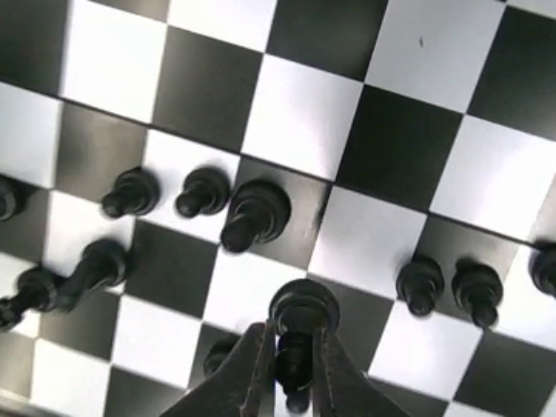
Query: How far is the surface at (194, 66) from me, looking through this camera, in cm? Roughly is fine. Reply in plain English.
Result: I'd say 19 cm.
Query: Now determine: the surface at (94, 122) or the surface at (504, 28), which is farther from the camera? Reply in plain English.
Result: The farther one is the surface at (94, 122).
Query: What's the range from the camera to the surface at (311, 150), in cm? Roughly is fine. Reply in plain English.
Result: Somewhere near 19 cm.
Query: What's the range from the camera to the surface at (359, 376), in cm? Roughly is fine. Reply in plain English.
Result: Maybe 11 cm.
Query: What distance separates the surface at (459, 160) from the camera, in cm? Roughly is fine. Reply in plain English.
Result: About 18 cm.
